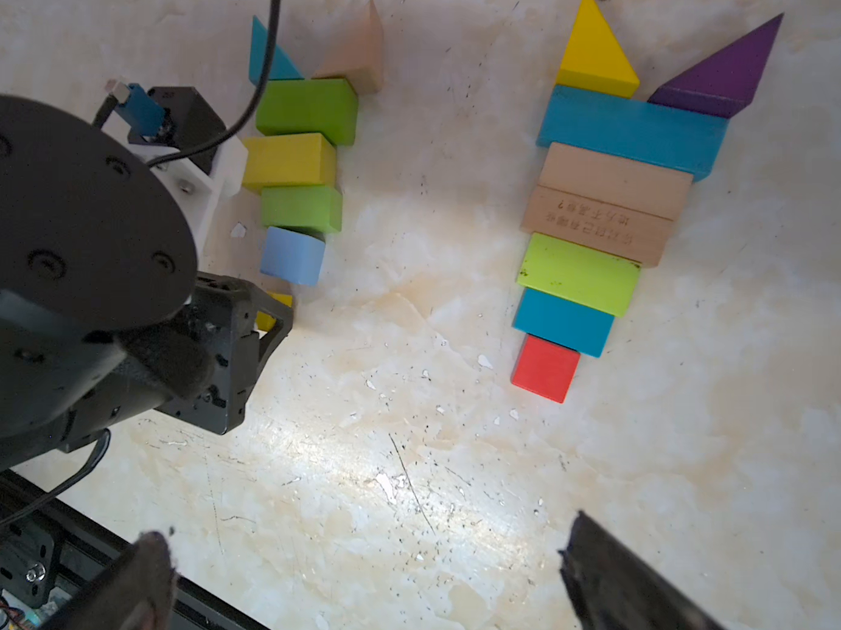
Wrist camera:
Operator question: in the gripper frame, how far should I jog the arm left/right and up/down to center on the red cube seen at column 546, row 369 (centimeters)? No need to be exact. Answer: To line the gripper up with the red cube seen at column 546, row 369 in its own frame, it should move 10 cm to the right and 4 cm down.
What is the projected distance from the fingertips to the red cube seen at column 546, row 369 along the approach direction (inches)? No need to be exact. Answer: It's 6 in.
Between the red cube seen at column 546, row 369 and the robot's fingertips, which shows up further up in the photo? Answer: In the photo, the red cube seen at column 546, row 369 appears further up.
